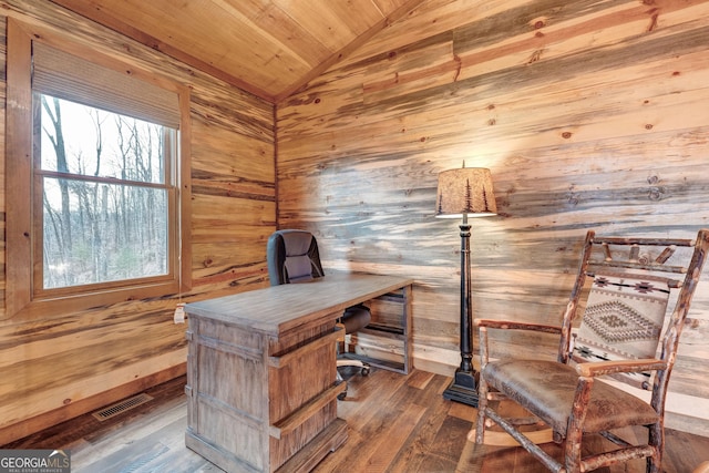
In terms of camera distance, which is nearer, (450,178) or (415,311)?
(450,178)

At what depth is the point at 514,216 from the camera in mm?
2195

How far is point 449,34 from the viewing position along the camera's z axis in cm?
241

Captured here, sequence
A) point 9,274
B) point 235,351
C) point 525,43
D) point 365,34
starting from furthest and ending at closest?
point 365,34
point 525,43
point 9,274
point 235,351

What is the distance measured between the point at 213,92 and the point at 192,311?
6.68ft

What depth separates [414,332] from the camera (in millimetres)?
2576

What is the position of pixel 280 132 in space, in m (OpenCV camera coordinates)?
(-0.77, -1.08, 3.26)

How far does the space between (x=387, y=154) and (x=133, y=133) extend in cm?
191

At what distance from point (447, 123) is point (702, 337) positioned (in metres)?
2.00

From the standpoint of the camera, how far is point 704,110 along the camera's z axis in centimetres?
172

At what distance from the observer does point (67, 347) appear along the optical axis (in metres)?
1.91

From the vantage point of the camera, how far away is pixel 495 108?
7.35 ft

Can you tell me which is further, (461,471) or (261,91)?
(261,91)

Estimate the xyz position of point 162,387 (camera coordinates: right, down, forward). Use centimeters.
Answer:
(-141, 111, 230)

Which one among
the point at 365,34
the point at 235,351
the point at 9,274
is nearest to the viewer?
the point at 235,351

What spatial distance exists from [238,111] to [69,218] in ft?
5.23

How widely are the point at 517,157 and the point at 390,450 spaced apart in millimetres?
1988

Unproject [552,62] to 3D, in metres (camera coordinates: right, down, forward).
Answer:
(1.30, -1.15, 2.06)

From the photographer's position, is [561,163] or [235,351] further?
[561,163]

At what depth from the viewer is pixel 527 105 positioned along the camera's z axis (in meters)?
2.14

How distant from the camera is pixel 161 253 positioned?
240 centimetres

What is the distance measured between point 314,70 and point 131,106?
1.57m

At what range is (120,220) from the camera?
2.18m
